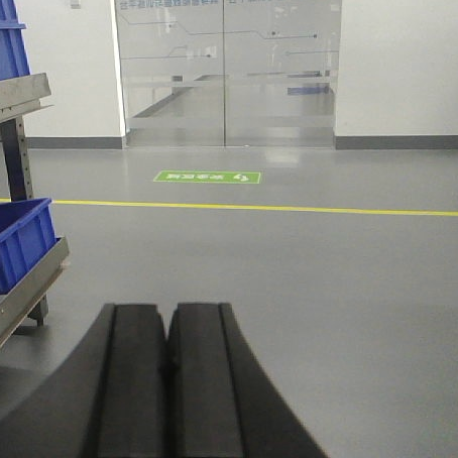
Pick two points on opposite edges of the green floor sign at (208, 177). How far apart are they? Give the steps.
Real span ≈ 71.6 cm
Edge pixels: (156, 176), (260, 178)
Apparent span = √((260 - 156)² + (178 - 176)²) = 104 px
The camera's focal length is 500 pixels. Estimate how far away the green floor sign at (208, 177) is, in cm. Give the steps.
Depth = focal length × real span / apparent span = 500 × 71.6 / 104 = 344.2 cm
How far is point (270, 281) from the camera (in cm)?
201.0
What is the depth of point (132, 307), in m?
0.138
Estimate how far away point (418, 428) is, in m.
1.271
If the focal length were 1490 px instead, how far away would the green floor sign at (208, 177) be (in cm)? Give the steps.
Depth = focal length × real span / apparent span = 1490 × 71.6 / 104 = 1025.8 cm
